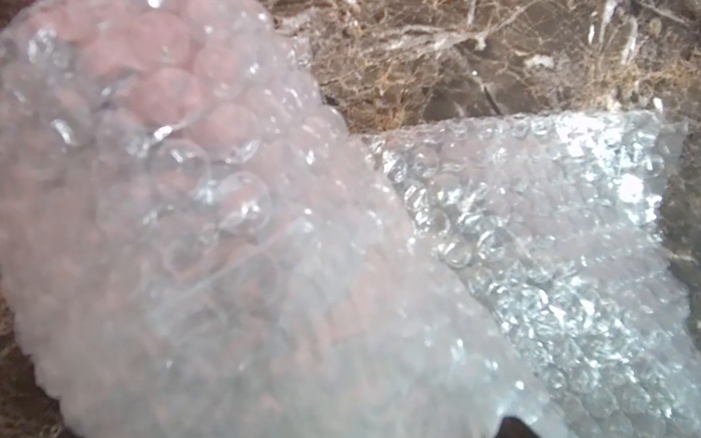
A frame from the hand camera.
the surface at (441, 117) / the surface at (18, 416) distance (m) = 0.156
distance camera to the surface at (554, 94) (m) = 0.203
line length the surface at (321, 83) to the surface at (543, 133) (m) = 0.098
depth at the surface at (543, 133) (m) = 0.198
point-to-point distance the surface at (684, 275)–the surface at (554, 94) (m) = 0.102
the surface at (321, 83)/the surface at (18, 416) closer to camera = surface at (18, 416)
